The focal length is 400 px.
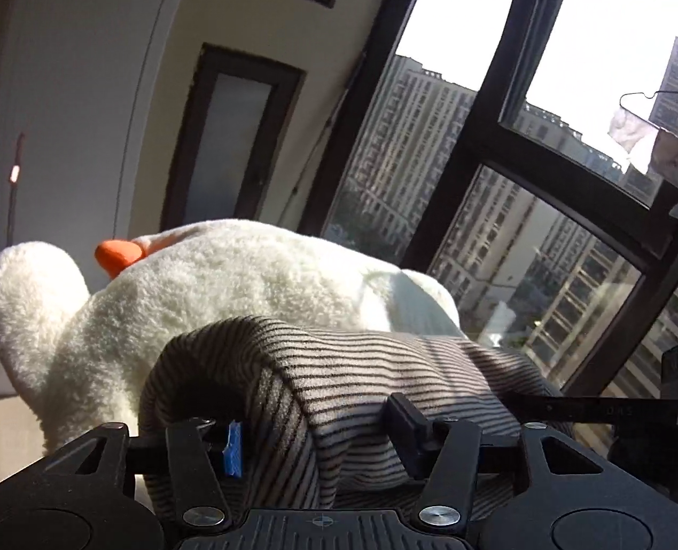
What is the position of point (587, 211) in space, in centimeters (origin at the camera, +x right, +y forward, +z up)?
(59.3, 81.2, 16.0)

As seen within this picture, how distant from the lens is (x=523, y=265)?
104.5 cm

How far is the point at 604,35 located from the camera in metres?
0.74

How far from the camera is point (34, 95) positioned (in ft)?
3.25

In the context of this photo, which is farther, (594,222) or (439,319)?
(594,222)

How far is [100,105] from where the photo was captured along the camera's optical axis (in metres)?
1.16

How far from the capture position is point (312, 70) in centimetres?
150.1

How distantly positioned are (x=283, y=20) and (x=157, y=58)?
505mm

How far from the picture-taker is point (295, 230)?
1.92 meters

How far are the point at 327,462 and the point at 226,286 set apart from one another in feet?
0.63

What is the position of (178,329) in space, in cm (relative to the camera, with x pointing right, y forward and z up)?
(-10.6, 24.8, -3.5)

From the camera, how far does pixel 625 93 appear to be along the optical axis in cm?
64.9

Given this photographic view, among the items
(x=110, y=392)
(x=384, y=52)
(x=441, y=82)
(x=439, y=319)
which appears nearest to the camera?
(x=110, y=392)

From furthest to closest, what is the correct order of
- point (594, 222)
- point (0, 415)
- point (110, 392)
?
point (0, 415) > point (594, 222) > point (110, 392)

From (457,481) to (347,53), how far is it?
5.727 feet

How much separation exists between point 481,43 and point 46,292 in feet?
4.58

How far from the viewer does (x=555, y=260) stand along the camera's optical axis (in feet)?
3.12

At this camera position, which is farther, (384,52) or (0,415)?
(384,52)

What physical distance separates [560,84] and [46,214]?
1.81 meters

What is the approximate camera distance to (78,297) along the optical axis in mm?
261

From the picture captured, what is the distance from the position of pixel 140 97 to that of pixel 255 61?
462mm

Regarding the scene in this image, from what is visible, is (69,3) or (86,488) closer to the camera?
(86,488)

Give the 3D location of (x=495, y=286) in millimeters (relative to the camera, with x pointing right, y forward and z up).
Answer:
(467, 1134, -30)
